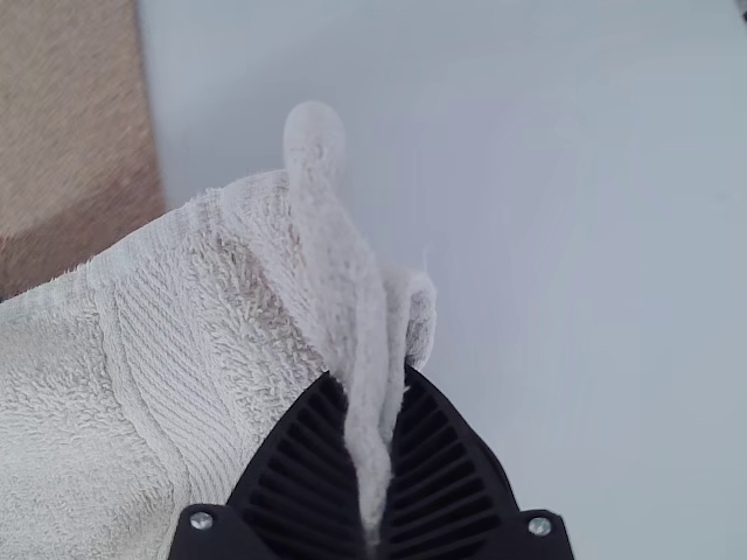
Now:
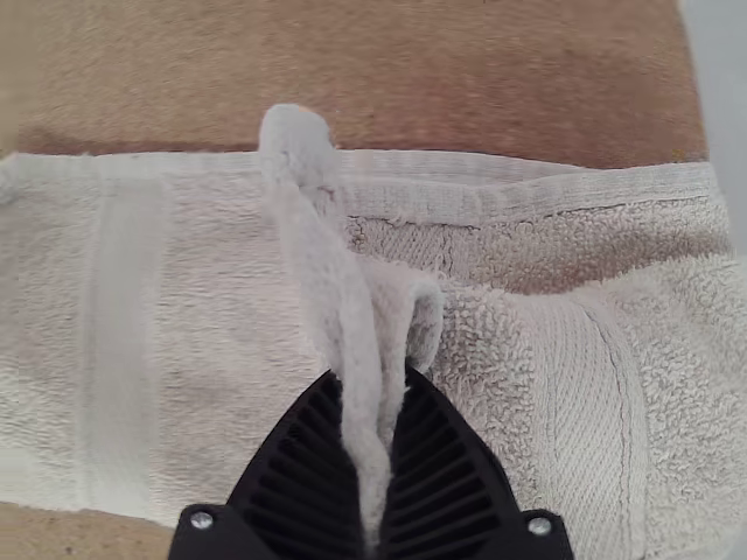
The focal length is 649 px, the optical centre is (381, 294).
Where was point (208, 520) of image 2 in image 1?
on the gripper
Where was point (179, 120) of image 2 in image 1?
out of view
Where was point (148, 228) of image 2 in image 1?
out of view
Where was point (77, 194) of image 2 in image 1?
out of view
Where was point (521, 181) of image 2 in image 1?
out of view
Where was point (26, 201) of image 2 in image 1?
out of view
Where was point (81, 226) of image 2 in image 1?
out of view
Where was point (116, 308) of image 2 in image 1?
out of view
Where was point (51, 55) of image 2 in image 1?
out of view
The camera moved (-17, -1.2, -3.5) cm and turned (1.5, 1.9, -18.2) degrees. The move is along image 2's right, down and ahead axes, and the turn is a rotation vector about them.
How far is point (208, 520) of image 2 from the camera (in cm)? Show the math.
Same point in image 1: it moves with the camera, so can't triangulate
Depth ~ 9.1 cm
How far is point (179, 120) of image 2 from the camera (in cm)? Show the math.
Same point in image 1: out of view, so can't triangulate
Depth ~ 19.7 cm
